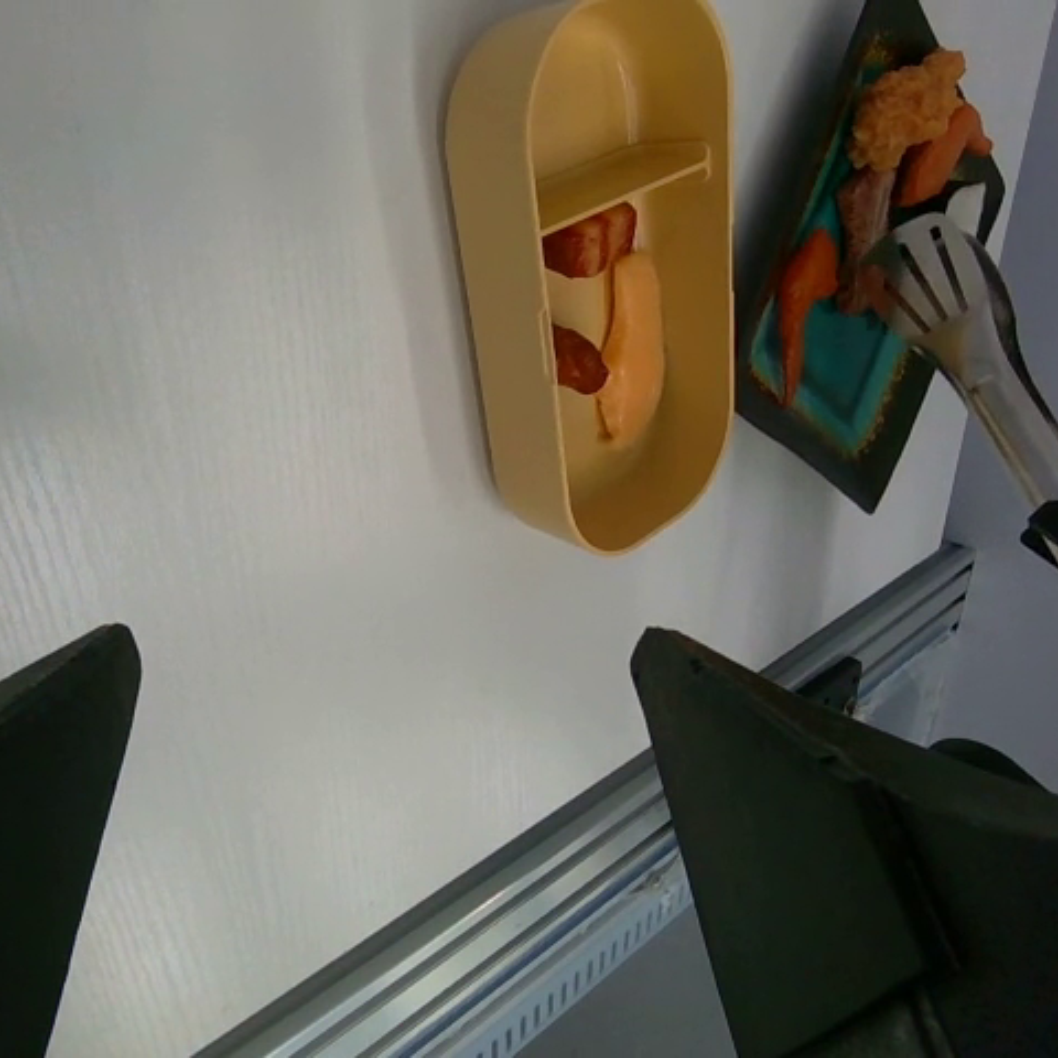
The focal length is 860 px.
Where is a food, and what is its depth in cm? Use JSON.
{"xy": [583, 373], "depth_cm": 31.9}
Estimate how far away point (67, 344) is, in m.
0.222
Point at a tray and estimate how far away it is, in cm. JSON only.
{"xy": [591, 104], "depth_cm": 30.4}
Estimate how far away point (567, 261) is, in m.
0.299
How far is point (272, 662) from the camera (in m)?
0.295
